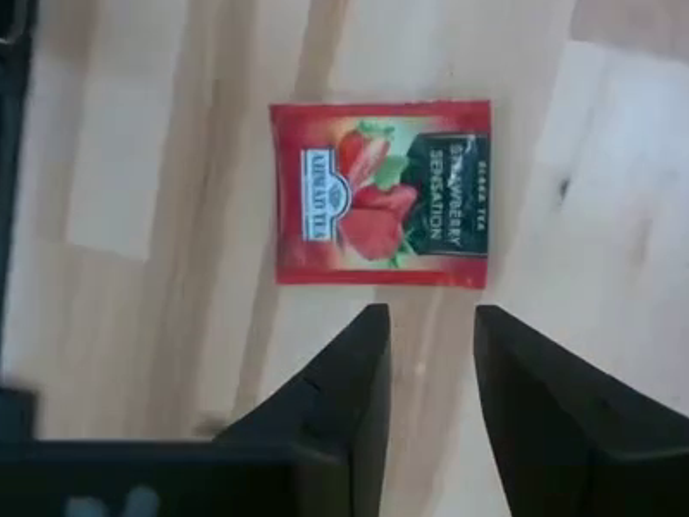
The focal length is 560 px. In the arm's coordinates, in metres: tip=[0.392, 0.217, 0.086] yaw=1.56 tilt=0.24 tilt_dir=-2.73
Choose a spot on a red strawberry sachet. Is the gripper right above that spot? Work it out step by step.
Red strawberry sachet: pixel (383, 195)
Spot straight below the gripper: (433, 244)
Error right in the picture ≈ -0.017 m
Error up in the picture ≈ 0.017 m
Picture right, in the arm's axes = (cos(yaw), sin(yaw)) = (cos(1.56), sin(1.56)) = (0.011, 1.000)
Picture up, in the arm's axes = (-sin(yaw), cos(yaw)) = (-1.000, 0.011)
Move = error right * picture right + error up * picture up = -0.017 * (0.011, 1.000) + 0.017 * (-1.000, 0.011) = (-0.017, -0.017) m
Goal = tip + move = (0.392, 0.217) + (-0.017, -0.017) = (0.375, 0.200) m
Length of the move = sqrt((-0.017)^2 + (-0.017)^2) = 0.024 m
Lined up (within 0.02 m)? 0.024 >= 0.02, so no
